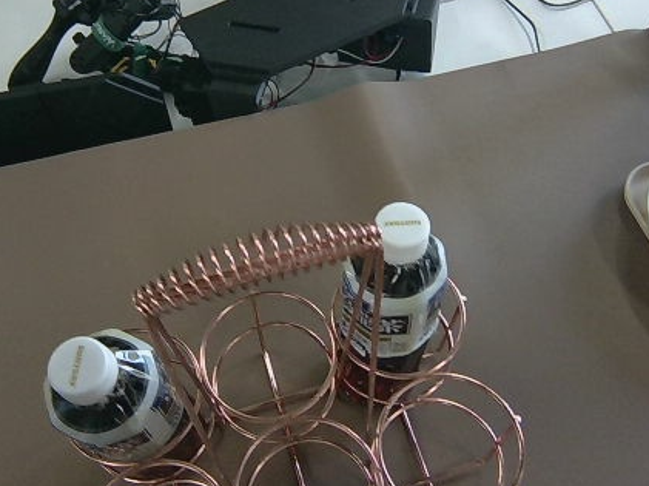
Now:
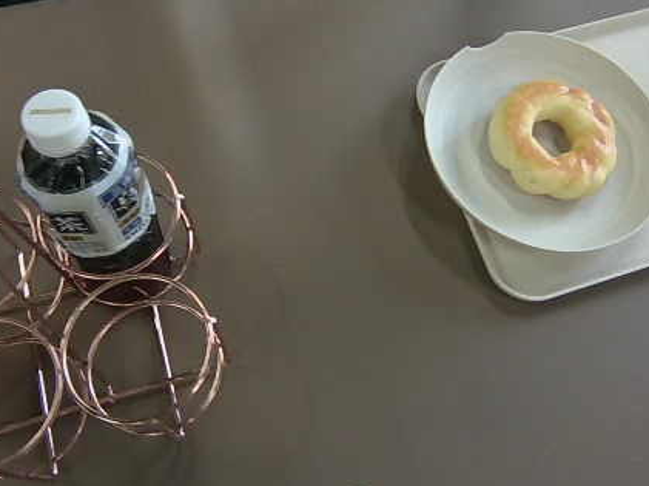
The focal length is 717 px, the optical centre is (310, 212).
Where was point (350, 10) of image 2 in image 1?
[544, 116]
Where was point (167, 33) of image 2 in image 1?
[374, 141]
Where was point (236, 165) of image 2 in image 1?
[459, 266]
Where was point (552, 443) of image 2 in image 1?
out of view
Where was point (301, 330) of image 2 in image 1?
[549, 429]
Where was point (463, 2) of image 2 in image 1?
out of view
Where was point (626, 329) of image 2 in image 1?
out of view
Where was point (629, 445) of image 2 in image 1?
out of view
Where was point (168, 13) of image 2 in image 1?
[373, 123]
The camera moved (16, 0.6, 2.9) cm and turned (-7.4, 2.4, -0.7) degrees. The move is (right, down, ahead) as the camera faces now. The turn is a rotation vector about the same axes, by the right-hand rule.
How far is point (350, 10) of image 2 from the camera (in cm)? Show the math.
Same point in image 1: (544, 116)
Lens distortion: small
Without the rotation = (544, 116) rotated by (7.4, -2.4, 0.7) degrees = (518, 24)
Parallax in x = 518 − 350 = 168 px
Pixels from centre = 518 − 310 = 208 px
Depth = (focal length × move right − pixels from centre × move ahead) / parallax = (717 × 16 − 208 × 2.9) / 168 = (11472 − 603.2) / 168 = 10868.8 / 168 = 64.7 cm
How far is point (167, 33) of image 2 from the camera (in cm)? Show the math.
Same point in image 1: (374, 141)
Lens distortion: small
Without the rotation = (374, 141) rotated by (7.4, -2.4, 0.7) degrees = (346, 47)
Parallax in x = 346 − 167 = 179 px
Pixels from centre = 346 − 310 = 36 px
Depth = (focal length × move right − pixels from centre × move ahead) / parallax = (717 × 16 − 36 × 2.9) / 179 = (11472 − 104.4) / 179 = 11367.6 / 179 = 63.5 cm
